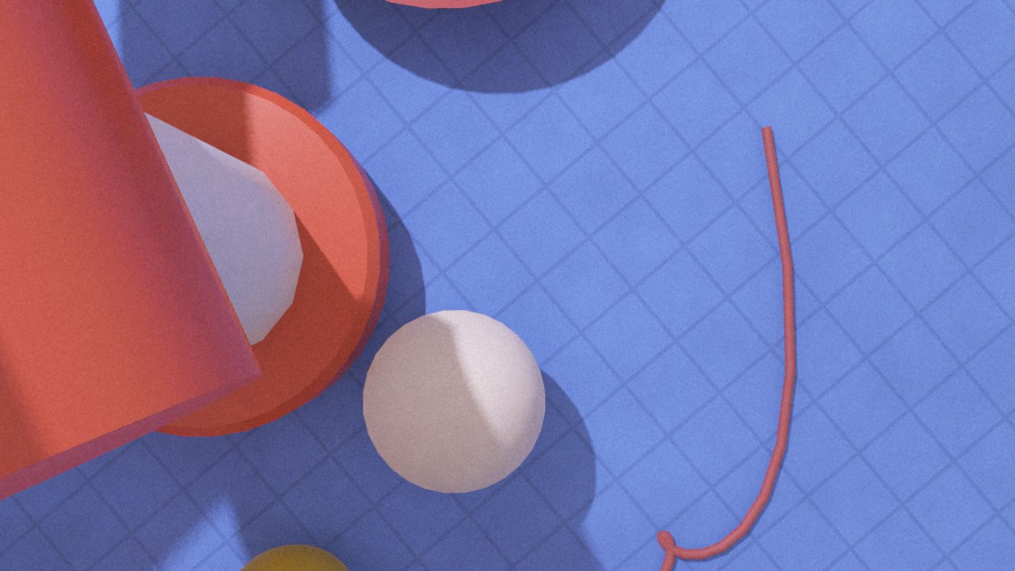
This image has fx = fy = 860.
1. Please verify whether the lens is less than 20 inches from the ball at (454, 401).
yes
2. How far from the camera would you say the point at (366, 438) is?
13.8 inches
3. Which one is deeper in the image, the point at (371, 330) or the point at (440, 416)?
the point at (371, 330)
